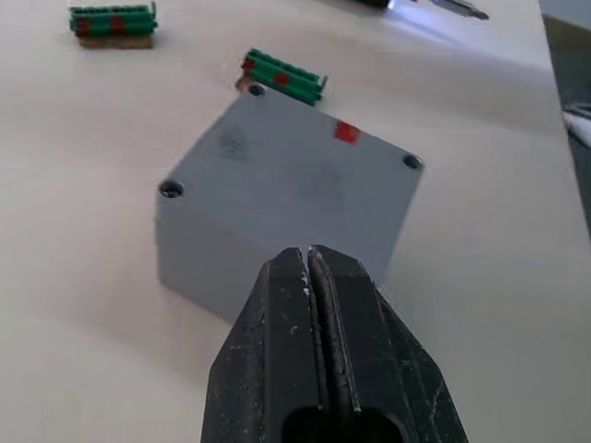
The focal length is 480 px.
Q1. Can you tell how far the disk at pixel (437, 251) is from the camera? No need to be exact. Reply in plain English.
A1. This photo doesn't show any disk.

Q2. Locate the lid with one point.
A2. (310, 167)

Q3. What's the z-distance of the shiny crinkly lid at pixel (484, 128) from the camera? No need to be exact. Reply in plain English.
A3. I can't find the shiny crinkly lid in this picture.

